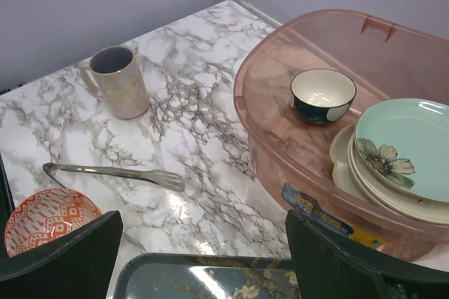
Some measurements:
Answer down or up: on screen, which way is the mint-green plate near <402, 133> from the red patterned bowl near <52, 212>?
Up
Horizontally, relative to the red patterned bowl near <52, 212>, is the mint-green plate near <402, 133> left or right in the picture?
Right
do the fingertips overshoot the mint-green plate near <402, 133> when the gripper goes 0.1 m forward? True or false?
False
